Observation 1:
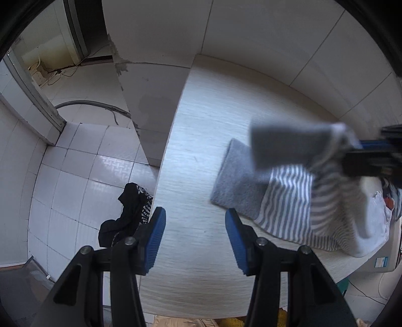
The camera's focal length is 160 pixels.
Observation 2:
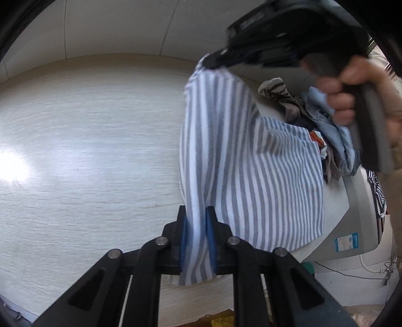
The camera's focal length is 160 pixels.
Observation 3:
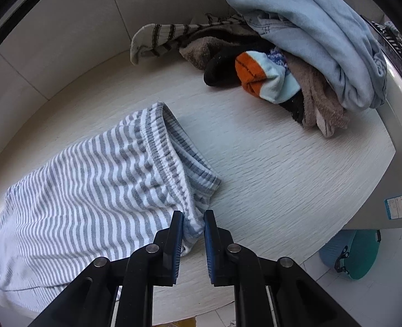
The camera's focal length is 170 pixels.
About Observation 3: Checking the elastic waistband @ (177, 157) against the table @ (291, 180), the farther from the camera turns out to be the table.
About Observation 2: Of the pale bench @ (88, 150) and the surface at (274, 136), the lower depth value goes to the pale bench @ (88, 150).
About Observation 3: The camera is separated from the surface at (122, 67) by 0.241m.
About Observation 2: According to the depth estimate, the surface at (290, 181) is 0.189m from the camera.
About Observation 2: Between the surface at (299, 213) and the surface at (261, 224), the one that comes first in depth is the surface at (261, 224).
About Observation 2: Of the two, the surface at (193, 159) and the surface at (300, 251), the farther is the surface at (300, 251).
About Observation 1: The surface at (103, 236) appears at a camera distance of 0.786m.
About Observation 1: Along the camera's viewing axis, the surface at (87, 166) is 0.973m out.
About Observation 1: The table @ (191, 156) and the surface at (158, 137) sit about 0.463m from each other.
